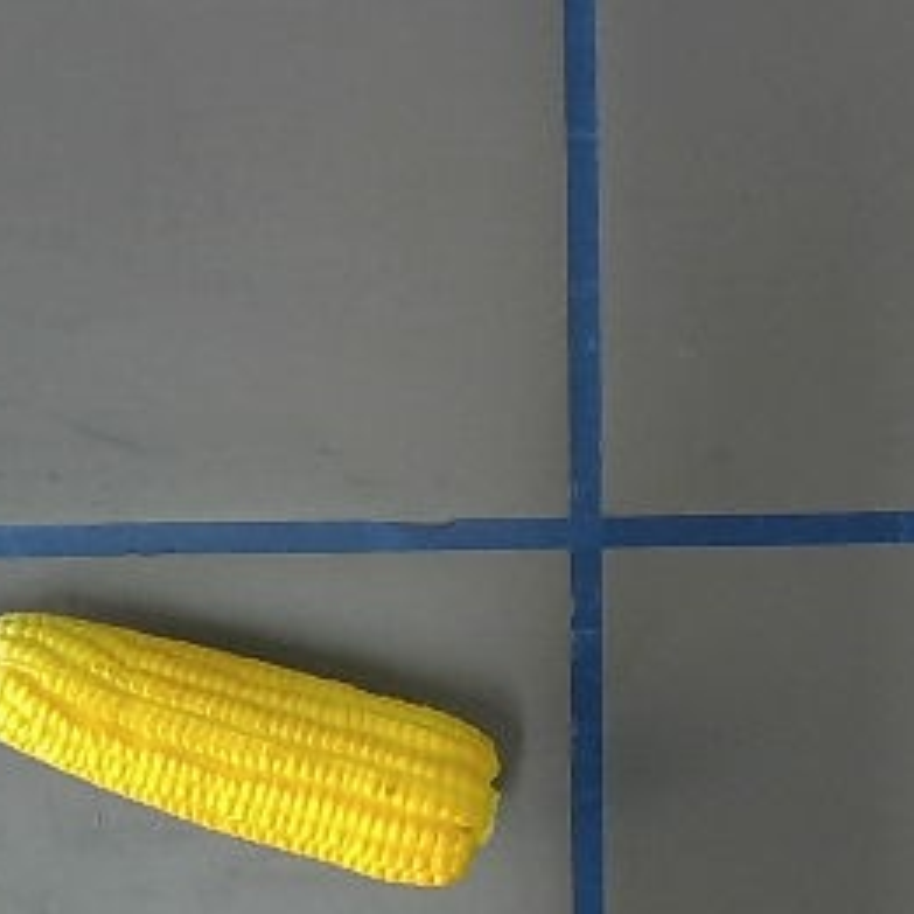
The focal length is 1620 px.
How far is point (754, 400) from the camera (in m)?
0.50
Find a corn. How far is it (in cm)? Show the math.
Location: (376, 786)
Edges: (165, 812), (210, 650)
Size in pixels = sqrt((210 - 165)**2 + (812 - 650)**2) = 168 px
Real size ~ 4.7 cm
Depth = focal length * real size / size in pixels = 1620 * 4.7 / 168 = 45.3 cm
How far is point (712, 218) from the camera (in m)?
0.49
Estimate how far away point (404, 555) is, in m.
0.50
